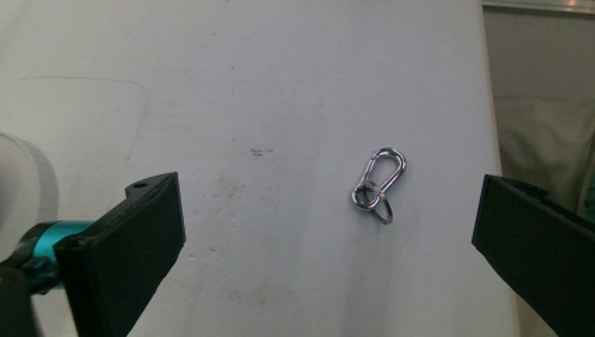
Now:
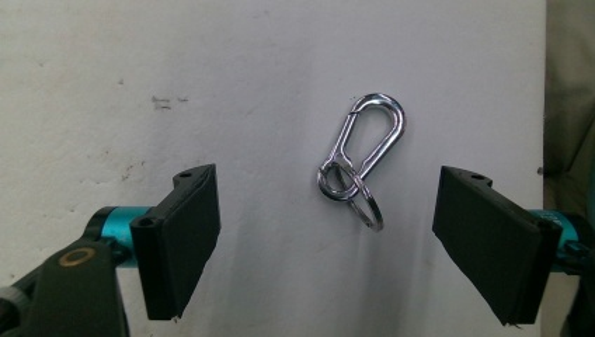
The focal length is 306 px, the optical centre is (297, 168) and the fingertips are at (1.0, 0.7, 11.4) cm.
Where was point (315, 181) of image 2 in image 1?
[350, 199]
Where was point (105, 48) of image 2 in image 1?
[226, 122]
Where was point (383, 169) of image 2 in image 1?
[392, 192]
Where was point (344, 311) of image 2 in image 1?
[370, 284]
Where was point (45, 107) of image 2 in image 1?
[188, 153]
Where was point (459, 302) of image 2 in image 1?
[451, 283]
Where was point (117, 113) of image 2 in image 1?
[230, 157]
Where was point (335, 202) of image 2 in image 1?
[363, 210]
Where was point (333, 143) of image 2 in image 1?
[361, 176]
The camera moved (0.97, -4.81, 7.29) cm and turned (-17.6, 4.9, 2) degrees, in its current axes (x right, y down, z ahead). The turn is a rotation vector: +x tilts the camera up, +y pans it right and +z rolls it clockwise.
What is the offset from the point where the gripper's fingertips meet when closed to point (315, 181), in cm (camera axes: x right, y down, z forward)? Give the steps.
Match in image 1: (350, 199)
Lens distortion: small
Corrected for the turn = (350, 199) rotated by (17.6, -4.9, -2) degrees = (323, 103)
Shift in y = 103 - 181 = -78 px
Pixels from centre = 103 - 168 = -65 px
Depth = (focal length * move down - pixels from centre * move ahead) / shift = (306 * (-4.81) - (-65) * 7.29) / (-78) = (-1471.86 - (-473.85)) / (-78) = -998.01 / (-78) = 12.8 cm
Right of the camera = (x - centre x) * depth / focal length = (315 - 297) * 12.8 / 306 = 0.8 cm
Down from the camera = (y - centre y) * depth / focal length = (181 - 168) * 12.8 / 306 = 0.5 cm
From the fingertips = (right, down, depth) - fingertips = (0.8, 0.5, 12.8) - (1.0, 0.7, 11.4) = (-0.2, -0.2, 1.4) cm
Between the fingers? maybe
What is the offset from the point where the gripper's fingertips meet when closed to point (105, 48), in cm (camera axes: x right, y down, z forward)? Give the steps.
Match in image 1: (226, 122)
Lens distortion: small
Corrected for the turn = (226, 122) rotated by (17.6, -4.9, -2) degrees = (185, 19)
Shift in x = 185 - 105 = 80 px
Pixels from centre = 185 - 297 = -112 px
Depth = (focal length * move right - pixels from centre * move ahead) / shift = (306 * 0.97 - (-112) * 7.29) / 80 = (296.82 - (-816.48)) / 80 = 1113.3 / 80 = 13.9 cm
Right of the camera = (x - centre x) * depth / focal length = (105 - 297) * 13.9 / 306 = -8.7 cm
Down from the camera = (y - centre y) * depth / focal length = (48 - 168) * 13.9 / 306 = -5.5 cm
From the fingertips = (right, down, depth) - fingertips = (-8.7, -5.5, 13.9) - (1.0, 0.7, 11.4) = (-9.7, -6.2, 2.5) cm
Between the fingers? no
